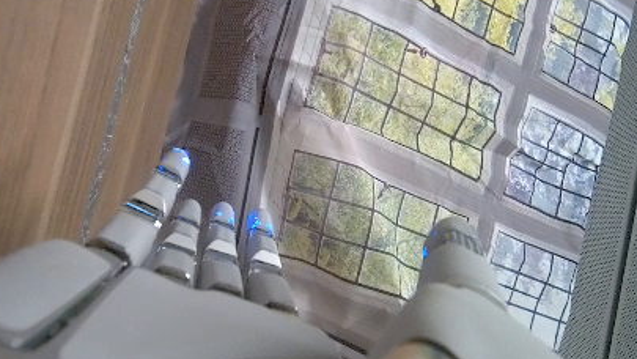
(1) What's the distance from my viewpoint to the point at (x=579, y=66)? Report lengths in millimeters. Answer in JSON.
Solution: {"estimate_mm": 772}
(2) what's the gap in depth from the point at (x=348, y=336) to the point at (x=603, y=114)
Report lengths in millimeters. Answer in JSON.
Solution: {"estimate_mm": 230}
(3) What depth does the camera see the point at (x=579, y=345) at? Report lengths in millimeters. Answer in JSON.
Solution: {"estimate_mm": 1355}
(4) distance from the point at (x=579, y=345) to the point at (x=348, y=336)? Report lengths in millimeters. Answer in JSON.
Solution: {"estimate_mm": 1203}
(5) From where this photo was taken, how far away is the point at (x=400, y=43)? Report lengths in millimeters. Answer in JSON.
Solution: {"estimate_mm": 622}
